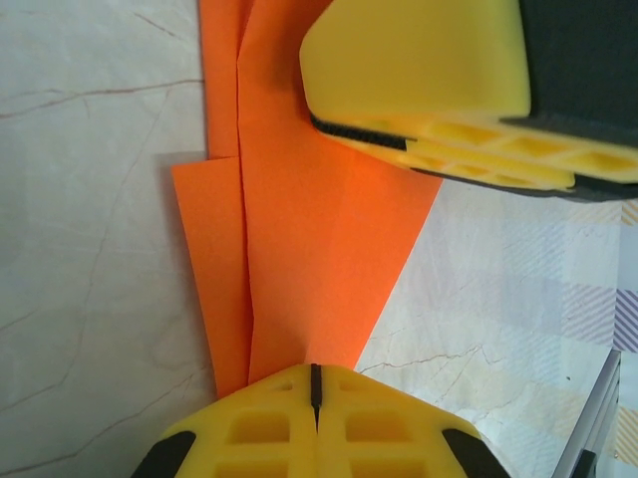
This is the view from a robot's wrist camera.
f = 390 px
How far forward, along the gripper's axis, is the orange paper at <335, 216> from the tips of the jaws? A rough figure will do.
Roughly 2 centimetres.
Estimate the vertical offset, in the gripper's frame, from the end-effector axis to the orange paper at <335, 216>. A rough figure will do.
4 centimetres up.
